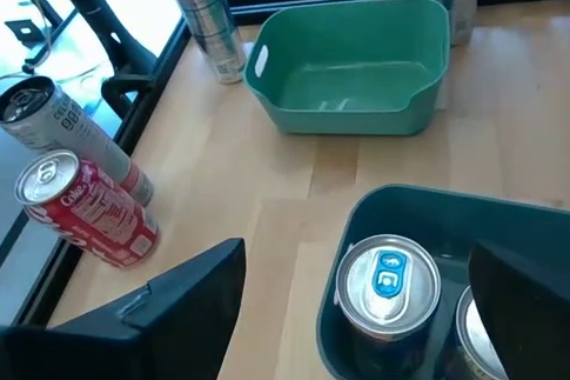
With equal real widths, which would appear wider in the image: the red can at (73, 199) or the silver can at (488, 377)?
The silver can
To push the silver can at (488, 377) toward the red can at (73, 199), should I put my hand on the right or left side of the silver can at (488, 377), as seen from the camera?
Right
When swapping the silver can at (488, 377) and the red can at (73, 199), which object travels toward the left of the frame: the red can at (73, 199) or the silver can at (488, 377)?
The silver can
